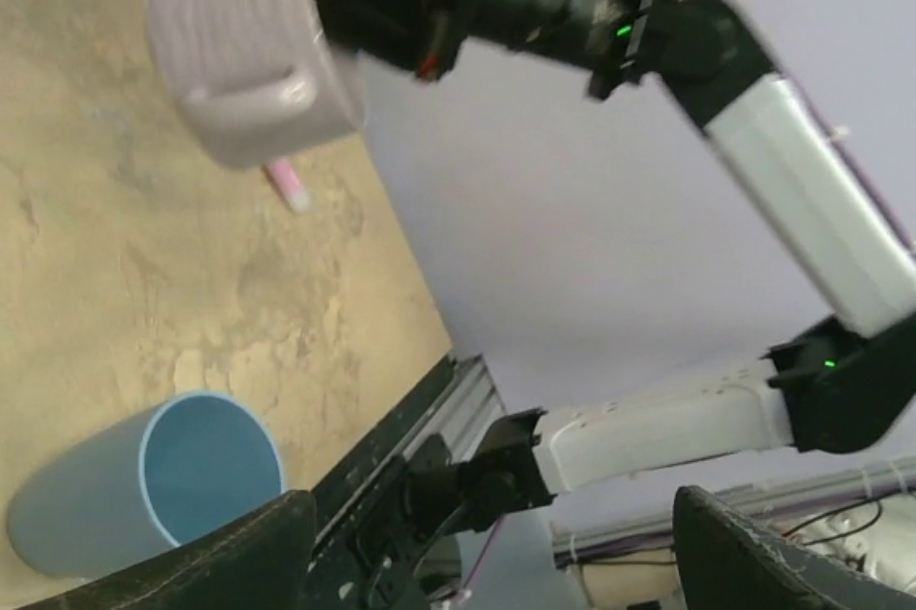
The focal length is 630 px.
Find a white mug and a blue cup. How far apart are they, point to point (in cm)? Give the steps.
White mug: pixel (257, 85), depth ≈ 31.1 cm
Blue cup: pixel (185, 466), depth ≈ 31.7 cm
Gap in the image plane ≈ 19.4 cm
Depth gap = 31.7 - 31.1 = 0.6 cm
Distance = sqrt(gap in the image plane^2 + depth gap^2) = sqrt(19.4^2 + 0.6^2) = 19.4 cm
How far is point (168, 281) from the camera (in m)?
0.412
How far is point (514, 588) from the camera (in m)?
0.752
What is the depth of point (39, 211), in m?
0.343
